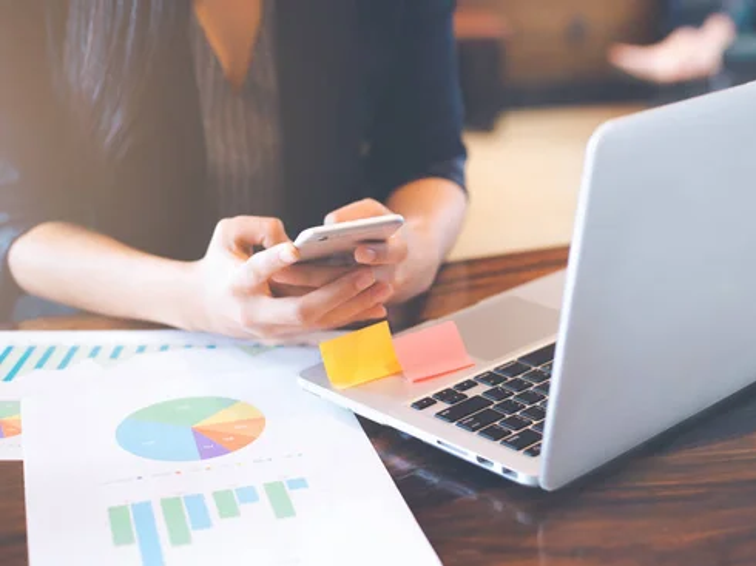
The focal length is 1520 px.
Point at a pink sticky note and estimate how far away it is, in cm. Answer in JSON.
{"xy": [431, 352], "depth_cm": 108.1}
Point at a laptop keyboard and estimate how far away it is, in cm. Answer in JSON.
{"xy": [500, 403], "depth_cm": 101.8}
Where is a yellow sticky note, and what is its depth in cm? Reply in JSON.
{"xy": [360, 357], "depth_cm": 105.9}
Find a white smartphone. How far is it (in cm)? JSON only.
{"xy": [346, 238], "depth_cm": 103.2}
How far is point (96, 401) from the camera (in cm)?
106.2
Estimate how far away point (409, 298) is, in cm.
124.8
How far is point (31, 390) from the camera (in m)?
1.07
